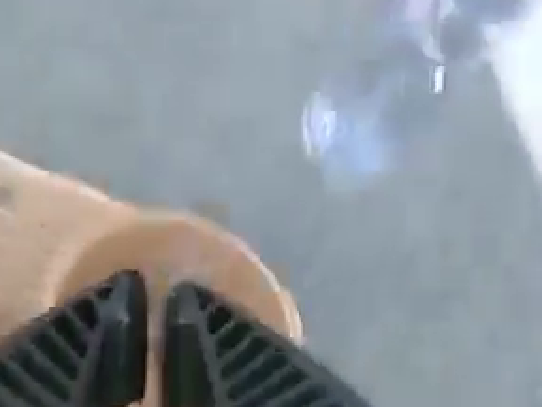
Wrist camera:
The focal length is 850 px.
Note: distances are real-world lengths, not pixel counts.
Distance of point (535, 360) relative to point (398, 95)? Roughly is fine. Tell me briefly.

Approximately 17 cm.

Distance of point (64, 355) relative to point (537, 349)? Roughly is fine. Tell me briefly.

Approximately 45 cm.

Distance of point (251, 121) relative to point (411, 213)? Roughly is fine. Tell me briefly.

Approximately 11 cm.

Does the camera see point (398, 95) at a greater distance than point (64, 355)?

Yes.

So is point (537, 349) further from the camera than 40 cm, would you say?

Yes.

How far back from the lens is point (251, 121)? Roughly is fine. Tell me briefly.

I'd say 52 cm.

